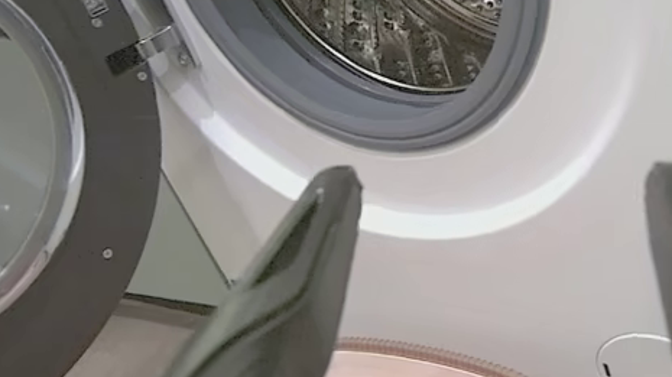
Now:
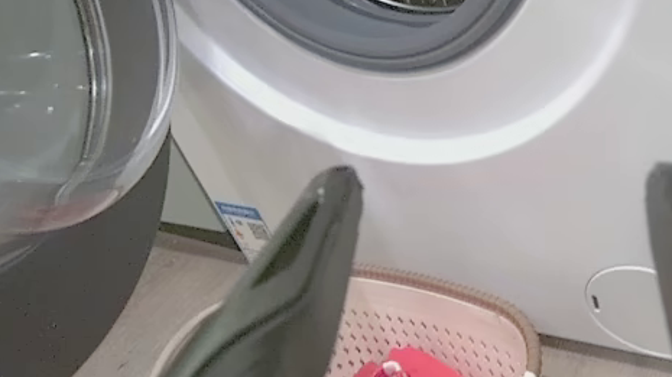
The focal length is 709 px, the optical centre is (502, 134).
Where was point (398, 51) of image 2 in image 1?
[407, 131]
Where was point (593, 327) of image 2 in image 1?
out of view
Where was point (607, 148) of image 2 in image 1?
[611, 220]
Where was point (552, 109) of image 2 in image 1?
[557, 184]
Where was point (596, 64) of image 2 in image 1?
[596, 141]
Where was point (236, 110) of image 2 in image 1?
[252, 191]
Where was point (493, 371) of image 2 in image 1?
out of view
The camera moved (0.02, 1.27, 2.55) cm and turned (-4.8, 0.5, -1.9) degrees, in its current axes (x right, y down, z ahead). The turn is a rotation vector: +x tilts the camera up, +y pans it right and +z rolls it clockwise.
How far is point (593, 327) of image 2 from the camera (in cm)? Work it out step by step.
In image 1: out of view, so can't triangulate
Depth: about 64.7 cm
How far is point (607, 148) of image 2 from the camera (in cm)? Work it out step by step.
In image 1: (611, 220)
Lens distortion: small
Without the rotation = (611, 220) rotated by (4.8, -0.5, 1.9) degrees = (602, 164)
Shift in y = 164 - 148 = 16 px
Pixels from centre = 164 - 134 = 30 px
Depth = (focal length * move down - pixels from centre * move ahead) / shift = (709 * 1.27 - 30 * 2.55) / 16 = (900.43 - 76.5) / 16 = 823.93 / 16 = 51.5 cm
